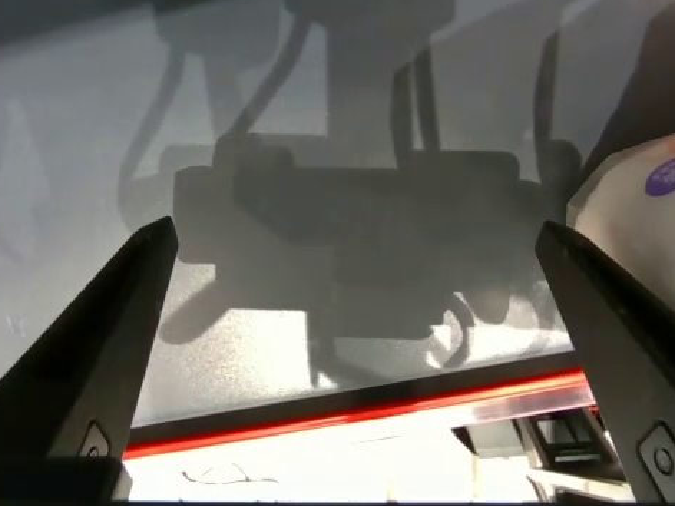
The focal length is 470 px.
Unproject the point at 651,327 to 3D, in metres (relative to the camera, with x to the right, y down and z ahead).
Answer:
(0.061, 0.015, 0.094)

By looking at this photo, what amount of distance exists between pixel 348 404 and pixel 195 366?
2.25 inches

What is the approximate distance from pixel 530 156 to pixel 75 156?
5.61 inches

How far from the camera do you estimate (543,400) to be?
168 millimetres

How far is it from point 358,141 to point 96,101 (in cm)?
8.1

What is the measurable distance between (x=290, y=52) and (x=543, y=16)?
0.240ft

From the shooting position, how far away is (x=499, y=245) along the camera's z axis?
15.8cm

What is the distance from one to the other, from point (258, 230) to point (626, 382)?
10.7cm

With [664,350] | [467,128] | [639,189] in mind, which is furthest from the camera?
[467,128]

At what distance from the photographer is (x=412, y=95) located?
0.469ft

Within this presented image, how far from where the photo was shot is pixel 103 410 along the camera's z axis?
8.7cm

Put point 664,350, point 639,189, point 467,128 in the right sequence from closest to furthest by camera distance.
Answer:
point 664,350 < point 639,189 < point 467,128

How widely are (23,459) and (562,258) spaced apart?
0.12 metres

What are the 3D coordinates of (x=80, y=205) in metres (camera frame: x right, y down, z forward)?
(-0.083, -0.015, 0.150)

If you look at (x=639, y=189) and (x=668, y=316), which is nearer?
(x=668, y=316)

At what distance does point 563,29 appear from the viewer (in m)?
0.14

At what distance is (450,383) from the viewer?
6.74 inches

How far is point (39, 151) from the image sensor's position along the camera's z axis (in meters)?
0.15

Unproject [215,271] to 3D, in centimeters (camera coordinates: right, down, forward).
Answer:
(-4.1, 0.6, 15.7)

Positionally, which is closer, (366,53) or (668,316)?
(668,316)

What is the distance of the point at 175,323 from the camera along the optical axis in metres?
0.16

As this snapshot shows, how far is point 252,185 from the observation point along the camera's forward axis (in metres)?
0.15
